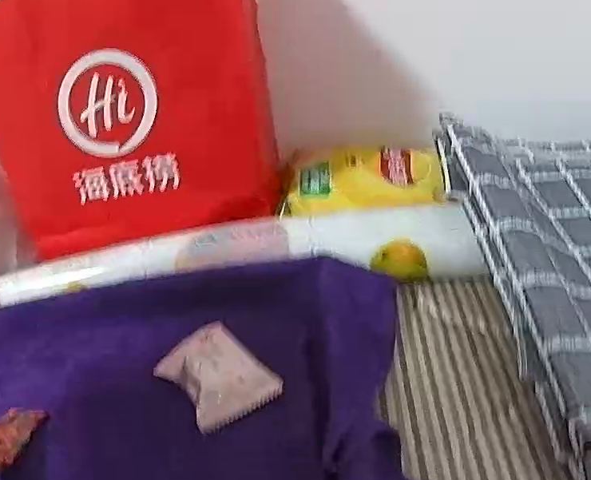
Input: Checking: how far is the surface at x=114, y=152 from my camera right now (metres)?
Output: 0.368 m
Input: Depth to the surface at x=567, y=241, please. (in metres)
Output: 0.312 m
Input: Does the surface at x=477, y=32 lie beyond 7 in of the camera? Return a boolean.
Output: True
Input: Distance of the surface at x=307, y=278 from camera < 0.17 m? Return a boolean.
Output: False
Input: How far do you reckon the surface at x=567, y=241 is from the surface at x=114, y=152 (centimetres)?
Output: 34.3 cm
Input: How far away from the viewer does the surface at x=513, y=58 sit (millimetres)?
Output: 421 mm
